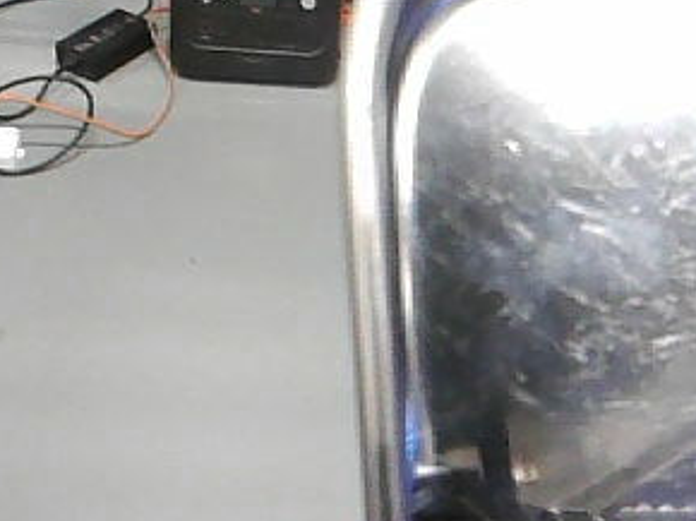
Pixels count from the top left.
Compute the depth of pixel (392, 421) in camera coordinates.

11.4 cm

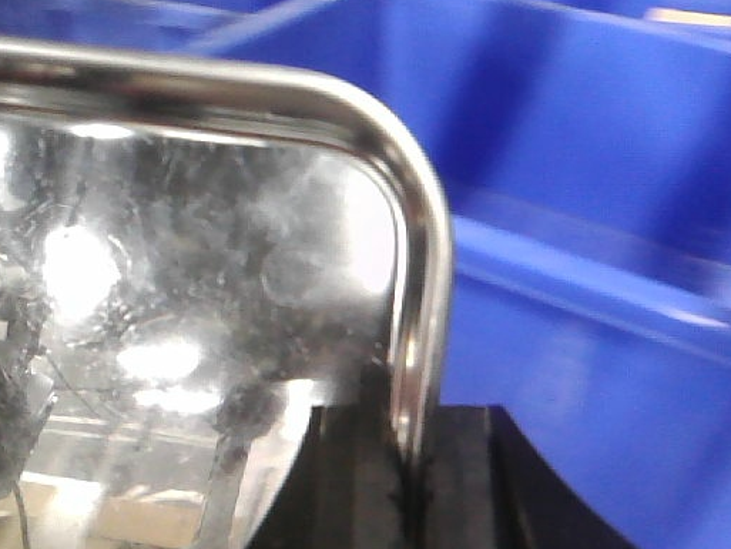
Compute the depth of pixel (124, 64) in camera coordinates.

13.8 cm

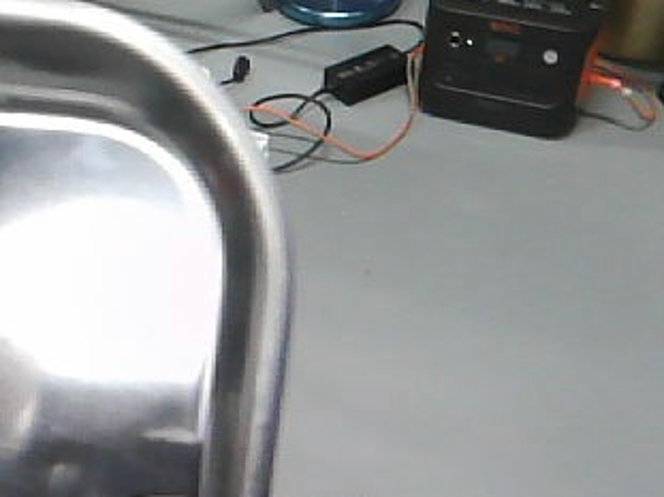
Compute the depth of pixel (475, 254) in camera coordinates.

184.2 cm

